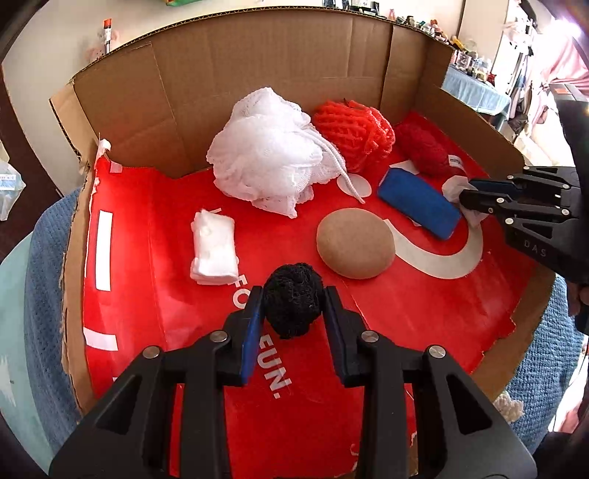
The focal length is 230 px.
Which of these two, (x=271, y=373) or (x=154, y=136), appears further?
(x=154, y=136)

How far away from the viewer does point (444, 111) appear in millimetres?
199

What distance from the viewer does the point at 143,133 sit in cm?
14.3

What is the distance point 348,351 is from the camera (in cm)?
6.9

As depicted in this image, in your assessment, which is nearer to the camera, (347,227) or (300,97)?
(347,227)

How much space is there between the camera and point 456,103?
17.7 centimetres

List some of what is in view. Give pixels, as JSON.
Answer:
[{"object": "springy black mesh ball", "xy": [293, 299]}]

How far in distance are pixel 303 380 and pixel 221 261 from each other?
0.086 m

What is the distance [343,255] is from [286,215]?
5.4 cm

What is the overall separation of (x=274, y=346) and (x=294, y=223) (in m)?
0.087

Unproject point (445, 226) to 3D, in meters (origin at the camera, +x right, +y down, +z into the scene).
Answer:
(0.125, -0.007, 0.156)

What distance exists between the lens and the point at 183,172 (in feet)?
0.630

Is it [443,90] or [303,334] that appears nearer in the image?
[303,334]

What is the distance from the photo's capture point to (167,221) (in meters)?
0.156

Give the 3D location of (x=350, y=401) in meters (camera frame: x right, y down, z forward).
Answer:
(0.033, 0.094, 0.101)

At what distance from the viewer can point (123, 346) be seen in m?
0.088

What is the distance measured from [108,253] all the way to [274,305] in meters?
0.112

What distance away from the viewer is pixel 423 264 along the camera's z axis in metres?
0.149
